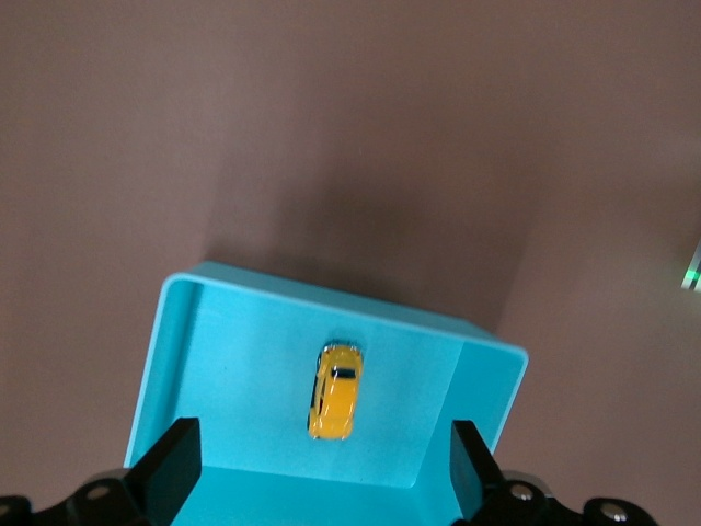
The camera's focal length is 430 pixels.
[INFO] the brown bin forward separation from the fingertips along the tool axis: not in view
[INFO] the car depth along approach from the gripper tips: 25.5 cm
